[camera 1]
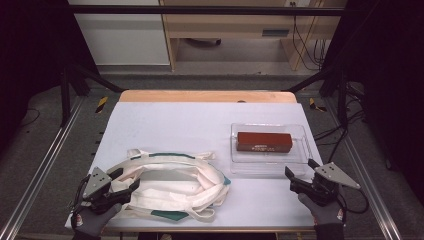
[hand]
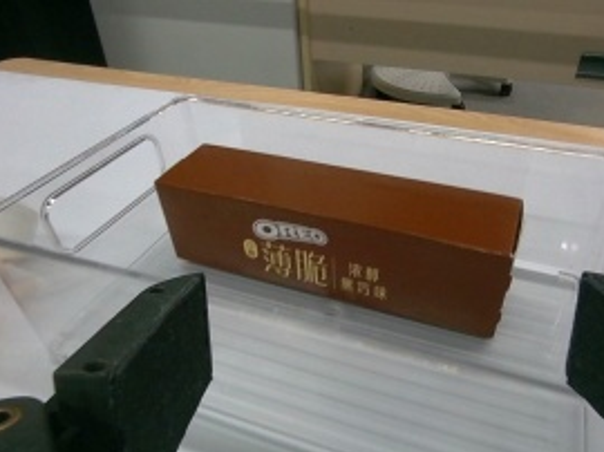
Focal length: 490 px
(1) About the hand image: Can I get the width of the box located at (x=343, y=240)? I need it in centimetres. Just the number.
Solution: 6.7
